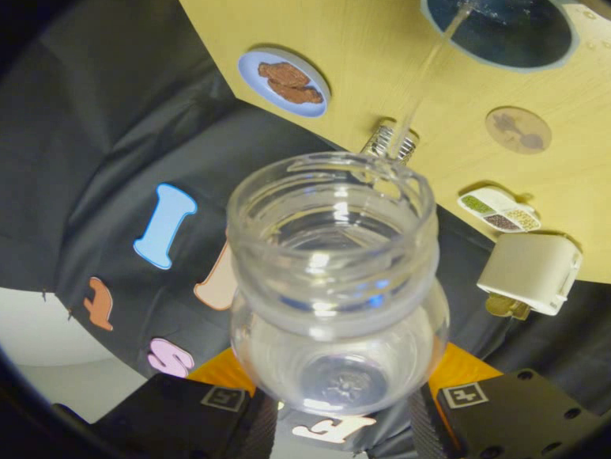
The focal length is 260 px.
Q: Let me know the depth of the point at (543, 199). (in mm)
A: 277 millimetres
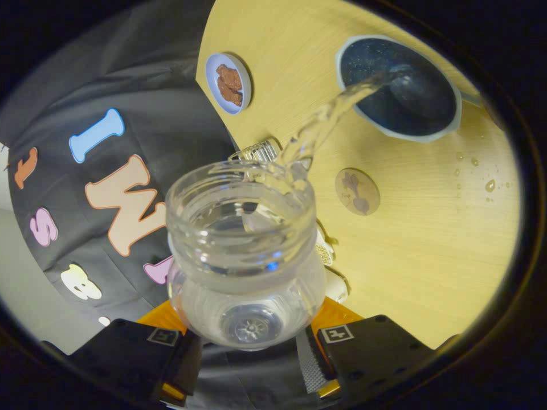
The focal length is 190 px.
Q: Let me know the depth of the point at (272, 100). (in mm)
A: 289 millimetres
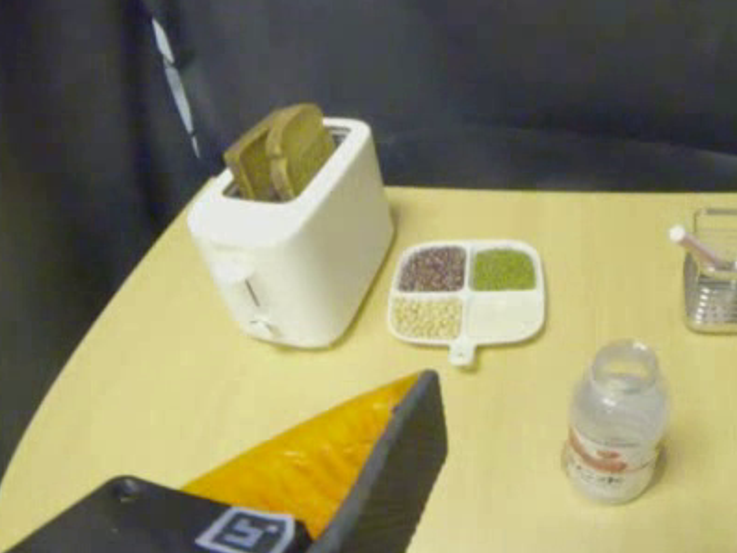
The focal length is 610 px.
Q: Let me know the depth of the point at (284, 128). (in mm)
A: 530 millimetres
